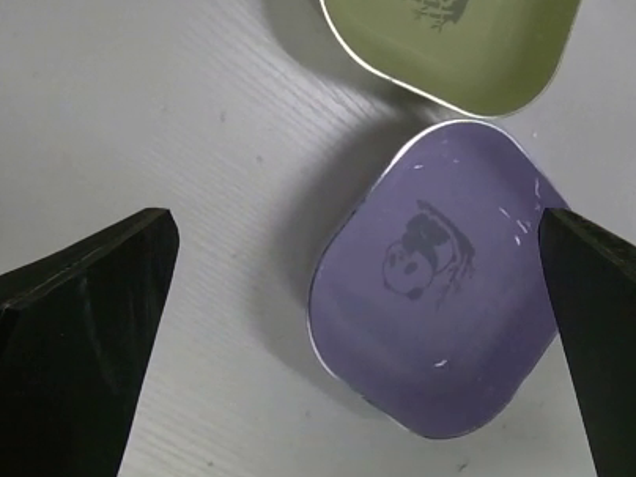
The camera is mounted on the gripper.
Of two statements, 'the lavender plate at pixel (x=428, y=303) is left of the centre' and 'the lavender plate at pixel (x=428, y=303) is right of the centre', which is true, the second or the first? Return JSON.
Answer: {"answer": "the second"}
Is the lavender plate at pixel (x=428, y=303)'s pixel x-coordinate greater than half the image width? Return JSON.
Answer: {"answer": "yes"}
